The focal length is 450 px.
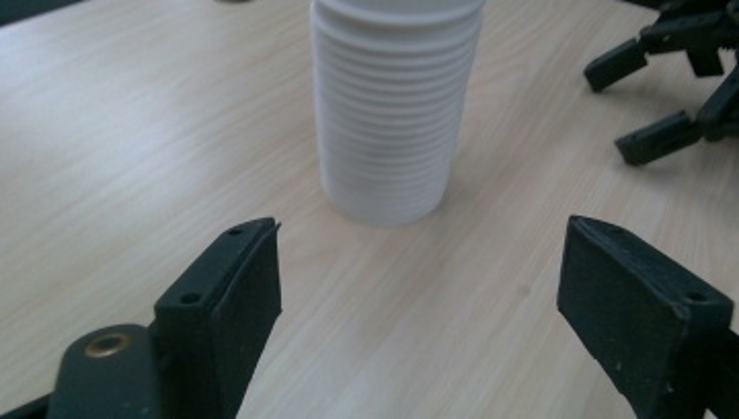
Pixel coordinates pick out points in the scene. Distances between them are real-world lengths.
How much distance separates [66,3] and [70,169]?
2.969 feet

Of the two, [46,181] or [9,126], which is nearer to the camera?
[46,181]

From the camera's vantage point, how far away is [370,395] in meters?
0.178

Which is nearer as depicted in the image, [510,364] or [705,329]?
[705,329]

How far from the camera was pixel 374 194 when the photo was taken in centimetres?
22.3

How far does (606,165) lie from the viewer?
0.921ft

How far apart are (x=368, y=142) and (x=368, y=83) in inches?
1.18

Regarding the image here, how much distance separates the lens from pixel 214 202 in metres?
0.248

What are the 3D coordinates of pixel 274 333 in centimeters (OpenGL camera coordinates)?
(-4.2, -5.5, -19.5)

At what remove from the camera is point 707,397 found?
0.067 m

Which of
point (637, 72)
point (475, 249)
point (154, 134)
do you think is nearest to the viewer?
point (475, 249)

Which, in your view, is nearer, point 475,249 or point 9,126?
point 475,249

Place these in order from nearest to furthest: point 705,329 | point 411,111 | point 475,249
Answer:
point 705,329
point 411,111
point 475,249

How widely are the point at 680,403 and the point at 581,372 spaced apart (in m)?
0.132

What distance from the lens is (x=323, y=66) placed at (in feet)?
0.634

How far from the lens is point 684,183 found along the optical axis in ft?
0.894

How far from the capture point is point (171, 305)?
6.8cm

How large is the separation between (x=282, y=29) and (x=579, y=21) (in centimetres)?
28.1

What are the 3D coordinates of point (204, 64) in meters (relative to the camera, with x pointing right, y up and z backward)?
(-0.127, 0.111, -0.346)

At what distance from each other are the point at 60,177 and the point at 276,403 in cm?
18.8

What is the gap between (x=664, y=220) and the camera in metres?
0.250

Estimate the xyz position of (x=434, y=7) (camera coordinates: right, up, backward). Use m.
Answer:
(0.023, 0.073, -0.161)

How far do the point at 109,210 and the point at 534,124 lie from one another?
0.270 metres
